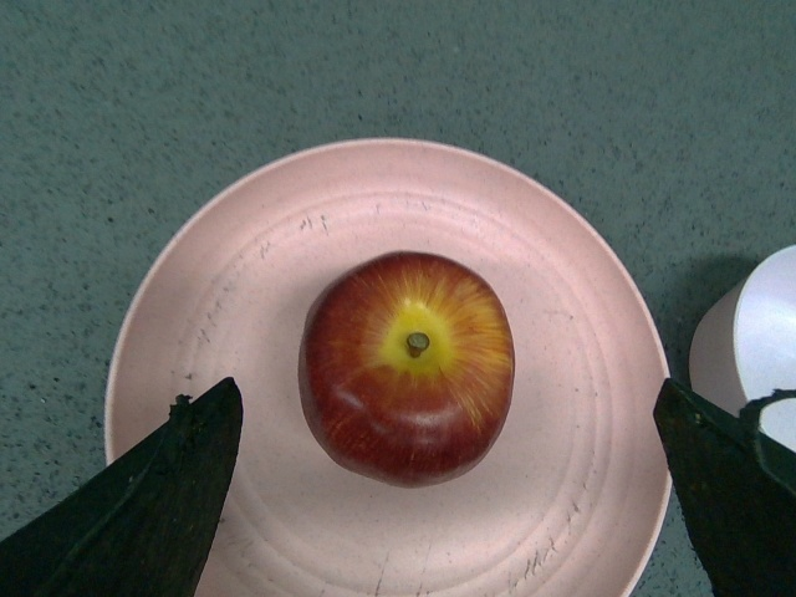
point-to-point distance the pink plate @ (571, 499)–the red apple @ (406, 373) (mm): 113
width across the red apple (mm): 67
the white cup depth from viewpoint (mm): 255
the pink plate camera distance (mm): 210
